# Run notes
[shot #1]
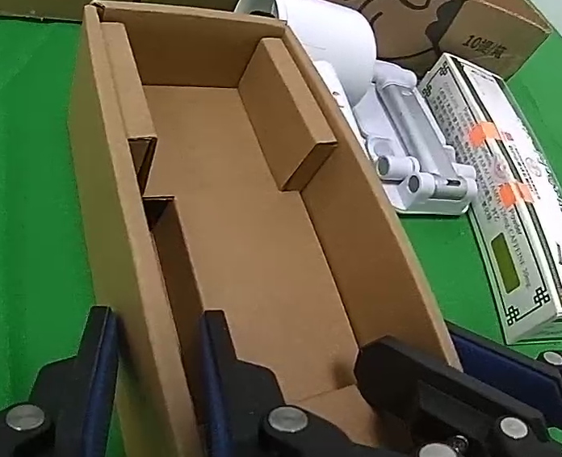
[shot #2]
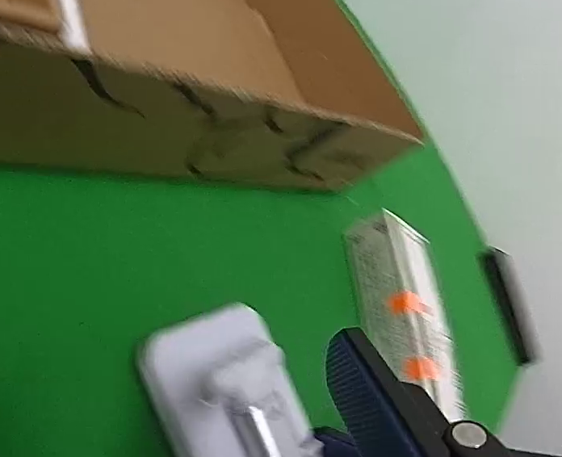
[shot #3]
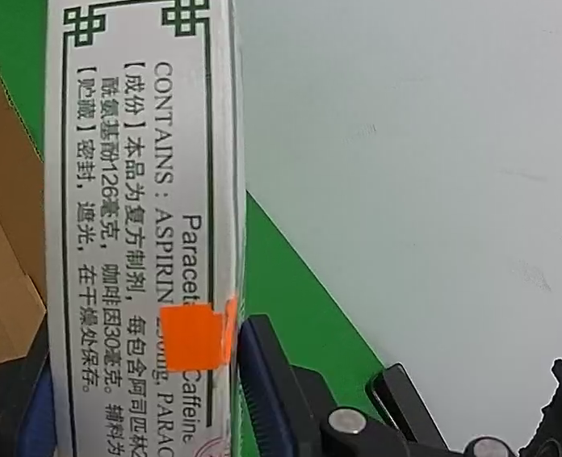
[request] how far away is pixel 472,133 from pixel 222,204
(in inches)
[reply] 22.5
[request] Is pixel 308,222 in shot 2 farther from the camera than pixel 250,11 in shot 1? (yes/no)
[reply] Yes
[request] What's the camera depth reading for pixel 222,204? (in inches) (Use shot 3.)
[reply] 3.5
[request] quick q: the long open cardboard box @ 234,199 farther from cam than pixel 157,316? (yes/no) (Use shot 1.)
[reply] Yes
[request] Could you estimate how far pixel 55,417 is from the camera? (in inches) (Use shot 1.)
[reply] 2.9
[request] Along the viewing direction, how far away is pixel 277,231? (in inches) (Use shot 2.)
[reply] 11.2
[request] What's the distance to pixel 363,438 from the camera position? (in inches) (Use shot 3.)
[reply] 3.1
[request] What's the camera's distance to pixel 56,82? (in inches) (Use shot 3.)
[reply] 3.4
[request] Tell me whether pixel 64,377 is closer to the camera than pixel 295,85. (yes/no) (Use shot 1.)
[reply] Yes
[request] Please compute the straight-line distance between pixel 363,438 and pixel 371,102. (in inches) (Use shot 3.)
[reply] 23.7
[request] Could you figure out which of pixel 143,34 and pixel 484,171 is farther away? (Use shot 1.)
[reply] pixel 484,171
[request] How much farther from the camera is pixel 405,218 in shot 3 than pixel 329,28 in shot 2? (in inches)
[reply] 10.6
